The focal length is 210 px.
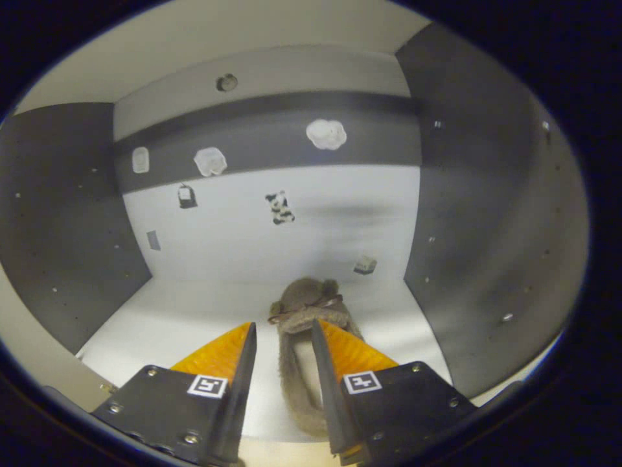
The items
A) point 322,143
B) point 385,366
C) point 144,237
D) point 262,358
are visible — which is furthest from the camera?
point 144,237

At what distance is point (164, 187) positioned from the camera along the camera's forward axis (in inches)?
10.07

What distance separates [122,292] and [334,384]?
0.389 m

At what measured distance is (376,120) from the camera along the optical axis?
228 mm

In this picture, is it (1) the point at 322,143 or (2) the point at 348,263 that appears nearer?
(1) the point at 322,143

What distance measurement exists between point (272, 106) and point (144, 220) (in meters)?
0.297

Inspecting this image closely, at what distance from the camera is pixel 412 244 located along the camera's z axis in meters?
0.306

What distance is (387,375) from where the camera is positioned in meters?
0.065

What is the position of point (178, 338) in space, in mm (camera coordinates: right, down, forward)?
(-176, 165, 208)

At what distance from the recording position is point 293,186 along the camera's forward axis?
0.872 ft

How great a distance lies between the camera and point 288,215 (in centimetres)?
28.3

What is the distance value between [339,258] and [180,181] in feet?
0.905

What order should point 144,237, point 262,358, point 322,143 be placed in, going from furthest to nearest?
1. point 144,237
2. point 322,143
3. point 262,358

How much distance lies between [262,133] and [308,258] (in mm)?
211

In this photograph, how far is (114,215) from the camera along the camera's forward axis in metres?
0.239

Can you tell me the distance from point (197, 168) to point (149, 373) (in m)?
0.281

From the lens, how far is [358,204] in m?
0.278

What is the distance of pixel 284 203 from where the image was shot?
27.6 cm

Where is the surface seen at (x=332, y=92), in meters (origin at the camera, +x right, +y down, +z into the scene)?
(0.035, -0.205, 0.211)

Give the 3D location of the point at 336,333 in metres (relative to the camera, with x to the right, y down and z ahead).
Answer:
(0.018, 0.071, 0.118)

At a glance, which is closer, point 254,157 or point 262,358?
point 262,358

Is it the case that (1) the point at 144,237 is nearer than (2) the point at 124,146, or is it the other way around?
(2) the point at 124,146

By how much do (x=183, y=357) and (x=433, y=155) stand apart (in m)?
0.424
